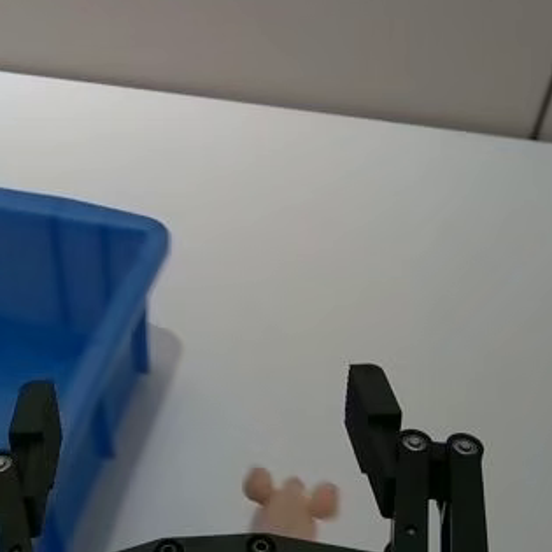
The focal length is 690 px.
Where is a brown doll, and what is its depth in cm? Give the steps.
Location: (288, 512)
Edges: (250, 499), (337, 512)
Apparent size = √((337 - 250)² + (512 - 499)²) = 88 px
True size ≈ 2.8 cm
Distance = focal length · true size / apparent size = 690 · 2.8 / 88 = 22.0 cm
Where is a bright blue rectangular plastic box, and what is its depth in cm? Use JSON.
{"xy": [35, 281], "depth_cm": 32.0}
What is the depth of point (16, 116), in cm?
50.5
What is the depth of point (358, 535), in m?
0.259
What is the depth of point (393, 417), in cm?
15.8
